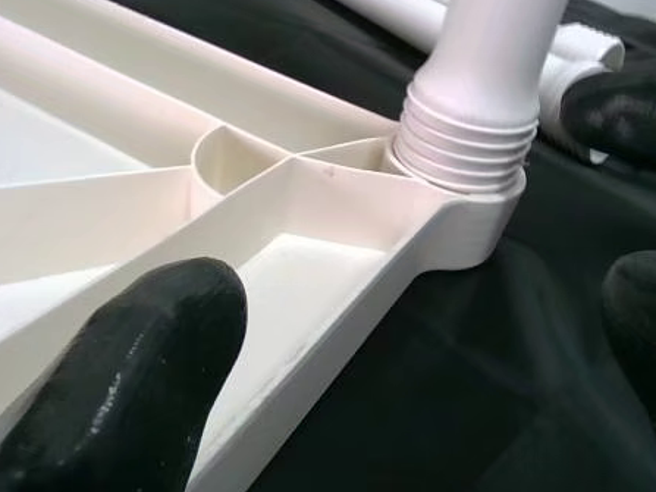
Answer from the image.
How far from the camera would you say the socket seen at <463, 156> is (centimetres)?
20.8 centimetres.
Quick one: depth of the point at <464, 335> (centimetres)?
20.3 centimetres.
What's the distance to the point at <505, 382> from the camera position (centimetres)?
18.7 centimetres.
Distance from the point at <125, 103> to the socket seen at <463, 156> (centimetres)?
13.6 centimetres.
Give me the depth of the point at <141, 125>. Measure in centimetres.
24.3 centimetres.
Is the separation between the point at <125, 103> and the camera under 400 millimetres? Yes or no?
Yes.
